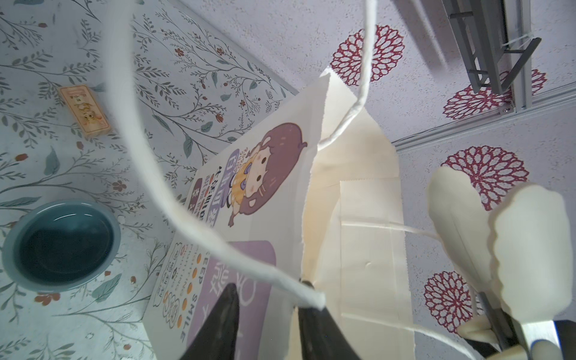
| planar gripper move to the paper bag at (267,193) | left: 0.1 cm, then up: 2.3 cm |
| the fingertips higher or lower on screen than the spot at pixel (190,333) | higher |
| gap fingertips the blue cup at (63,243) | 26.6 cm |
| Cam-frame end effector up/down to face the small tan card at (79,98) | up |
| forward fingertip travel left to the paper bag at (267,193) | 4.8 cm |
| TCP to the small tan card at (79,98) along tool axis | 21.1 cm |
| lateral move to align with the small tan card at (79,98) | left: 23.9 cm |
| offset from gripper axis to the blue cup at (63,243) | left: 23.0 cm, then down: 7.4 cm |
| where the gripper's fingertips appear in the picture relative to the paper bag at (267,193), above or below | below |
